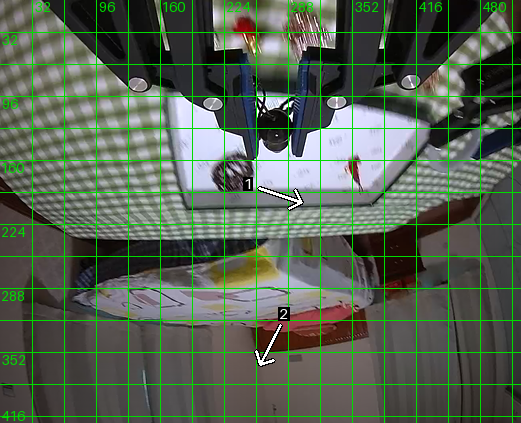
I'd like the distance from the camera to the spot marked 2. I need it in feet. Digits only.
8.9
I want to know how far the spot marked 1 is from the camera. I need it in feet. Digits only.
1.3
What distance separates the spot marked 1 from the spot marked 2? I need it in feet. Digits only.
9.9
